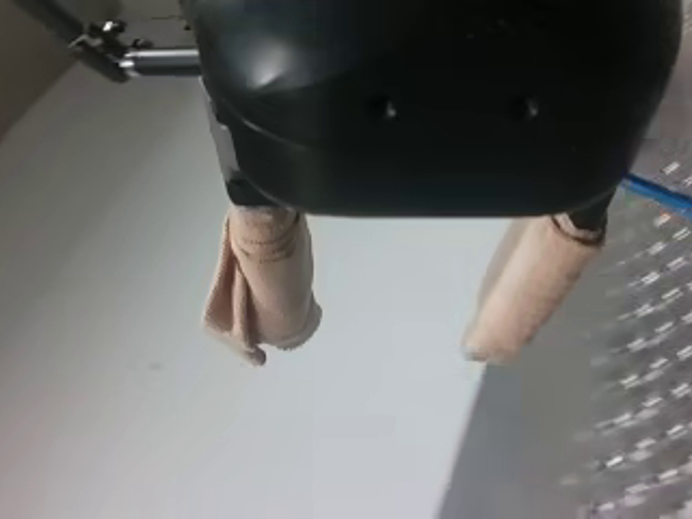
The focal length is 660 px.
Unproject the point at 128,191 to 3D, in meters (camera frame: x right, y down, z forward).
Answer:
(-0.602, -0.188, 1.852)

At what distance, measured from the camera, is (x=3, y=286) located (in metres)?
1.749

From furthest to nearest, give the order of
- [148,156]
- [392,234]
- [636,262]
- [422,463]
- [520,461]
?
[148,156] → [392,234] → [422,463] → [636,262] → [520,461]

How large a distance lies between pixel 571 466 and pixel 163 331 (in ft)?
4.166

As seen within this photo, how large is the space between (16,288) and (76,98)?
2.958 feet

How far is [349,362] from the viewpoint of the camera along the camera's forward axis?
1.210 m

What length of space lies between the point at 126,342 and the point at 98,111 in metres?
1.085

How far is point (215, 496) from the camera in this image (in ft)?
3.692

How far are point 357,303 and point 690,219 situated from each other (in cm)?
98.3

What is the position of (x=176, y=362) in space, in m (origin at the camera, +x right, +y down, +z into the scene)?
(-0.351, 0.213, 1.364)

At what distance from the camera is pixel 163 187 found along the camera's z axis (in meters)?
1.816

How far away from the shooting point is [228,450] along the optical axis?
1.182 metres

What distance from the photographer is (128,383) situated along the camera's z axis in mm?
1368

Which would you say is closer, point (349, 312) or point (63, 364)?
point (349, 312)

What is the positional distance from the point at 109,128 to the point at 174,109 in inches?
9.26

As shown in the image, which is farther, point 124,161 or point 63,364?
point 124,161

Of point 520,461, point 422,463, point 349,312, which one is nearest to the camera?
point 520,461

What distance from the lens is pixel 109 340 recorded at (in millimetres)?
1476

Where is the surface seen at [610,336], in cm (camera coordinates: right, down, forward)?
(12.3, 3.6, 30.2)

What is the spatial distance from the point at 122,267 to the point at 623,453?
60.09 inches

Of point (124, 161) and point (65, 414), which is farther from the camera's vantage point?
point (124, 161)

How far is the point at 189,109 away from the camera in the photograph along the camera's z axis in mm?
2038

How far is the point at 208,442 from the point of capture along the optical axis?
1.207 metres
